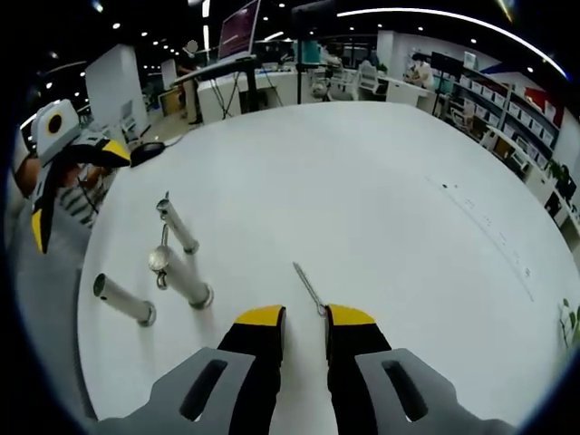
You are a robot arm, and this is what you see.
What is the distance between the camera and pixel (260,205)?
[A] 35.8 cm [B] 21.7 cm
[B] 21.7 cm
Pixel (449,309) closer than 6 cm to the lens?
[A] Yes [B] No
[B] No
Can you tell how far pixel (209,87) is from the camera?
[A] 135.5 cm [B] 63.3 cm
[A] 135.5 cm
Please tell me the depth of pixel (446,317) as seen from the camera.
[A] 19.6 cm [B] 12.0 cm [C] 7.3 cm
[B] 12.0 cm
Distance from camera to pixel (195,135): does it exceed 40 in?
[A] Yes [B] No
[B] No
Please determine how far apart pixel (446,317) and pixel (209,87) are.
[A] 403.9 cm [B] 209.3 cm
[B] 209.3 cm
